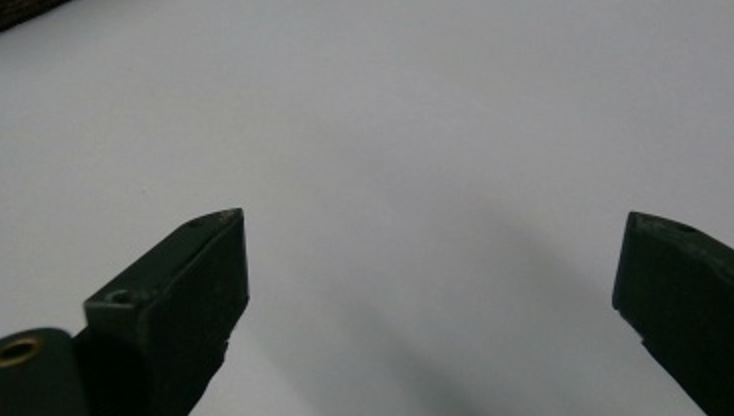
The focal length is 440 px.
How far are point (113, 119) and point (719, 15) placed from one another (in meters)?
0.36

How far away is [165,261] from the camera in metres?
0.07

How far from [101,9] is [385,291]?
0.30 m

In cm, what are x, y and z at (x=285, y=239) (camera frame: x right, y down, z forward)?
(-3.6, 1.4, 19.4)

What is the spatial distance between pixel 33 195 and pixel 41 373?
21.0cm

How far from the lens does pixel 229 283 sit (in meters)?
0.08

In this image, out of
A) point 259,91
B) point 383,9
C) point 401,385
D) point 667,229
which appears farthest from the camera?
point 383,9

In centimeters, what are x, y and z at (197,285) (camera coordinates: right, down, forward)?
(-2.8, 1.3, 7.3)

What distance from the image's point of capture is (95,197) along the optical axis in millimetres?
218

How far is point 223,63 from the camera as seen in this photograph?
26.6cm

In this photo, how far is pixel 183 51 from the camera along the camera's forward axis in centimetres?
27.6

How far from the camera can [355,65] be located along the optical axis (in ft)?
0.83

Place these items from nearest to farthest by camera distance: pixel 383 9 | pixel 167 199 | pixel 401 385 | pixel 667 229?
1. pixel 667 229
2. pixel 401 385
3. pixel 167 199
4. pixel 383 9

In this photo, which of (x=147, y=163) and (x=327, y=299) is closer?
(x=327, y=299)

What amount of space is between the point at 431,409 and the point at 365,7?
0.809 feet

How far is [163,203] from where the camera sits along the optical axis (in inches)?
8.32

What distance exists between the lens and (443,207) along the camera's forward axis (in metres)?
0.20

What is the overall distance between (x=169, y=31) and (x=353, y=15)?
123 mm

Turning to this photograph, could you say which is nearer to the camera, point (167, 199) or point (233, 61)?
point (167, 199)

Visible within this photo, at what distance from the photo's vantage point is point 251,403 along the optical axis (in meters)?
0.16

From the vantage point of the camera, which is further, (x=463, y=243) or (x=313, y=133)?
(x=313, y=133)

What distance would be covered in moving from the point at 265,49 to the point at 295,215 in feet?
0.42

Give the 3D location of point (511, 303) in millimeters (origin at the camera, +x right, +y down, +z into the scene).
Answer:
(56, 37, 168)
